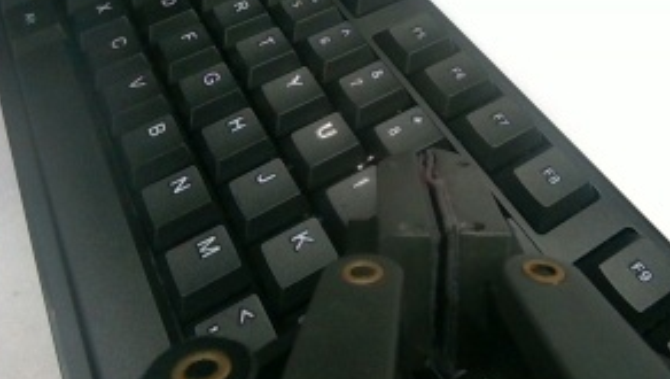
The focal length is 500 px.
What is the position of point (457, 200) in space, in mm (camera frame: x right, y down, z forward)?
(21, 2, 83)

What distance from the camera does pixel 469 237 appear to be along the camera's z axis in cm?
7.4

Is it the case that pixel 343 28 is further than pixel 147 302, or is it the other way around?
pixel 343 28

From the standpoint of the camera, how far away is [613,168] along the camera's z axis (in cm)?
14.0

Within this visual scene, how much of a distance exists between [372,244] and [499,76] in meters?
0.072

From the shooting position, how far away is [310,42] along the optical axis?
5.65 inches

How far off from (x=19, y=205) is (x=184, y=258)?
67mm

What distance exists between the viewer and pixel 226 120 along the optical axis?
0.132 metres

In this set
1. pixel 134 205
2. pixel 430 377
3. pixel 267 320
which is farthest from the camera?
pixel 134 205

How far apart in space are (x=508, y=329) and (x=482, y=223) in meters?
0.017

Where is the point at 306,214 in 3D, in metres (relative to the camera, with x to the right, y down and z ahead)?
(-0.006, 0.006, 0.118)

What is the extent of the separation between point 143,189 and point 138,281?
0.023 meters

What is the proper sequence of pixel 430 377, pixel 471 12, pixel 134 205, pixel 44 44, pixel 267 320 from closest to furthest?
pixel 430 377 < pixel 267 320 < pixel 134 205 < pixel 44 44 < pixel 471 12

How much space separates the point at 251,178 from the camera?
122 mm

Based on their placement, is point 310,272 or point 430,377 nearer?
point 430,377

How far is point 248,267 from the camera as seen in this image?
0.116 m

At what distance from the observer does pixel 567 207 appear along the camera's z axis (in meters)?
0.112

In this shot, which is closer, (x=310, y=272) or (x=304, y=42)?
(x=310, y=272)

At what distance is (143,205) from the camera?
0.124 metres

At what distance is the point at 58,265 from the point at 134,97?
0.156 ft

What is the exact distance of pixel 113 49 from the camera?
5.96 inches

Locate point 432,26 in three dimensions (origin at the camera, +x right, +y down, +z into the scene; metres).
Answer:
(0.029, -0.048, 0.142)

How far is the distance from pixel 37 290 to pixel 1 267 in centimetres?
1.3
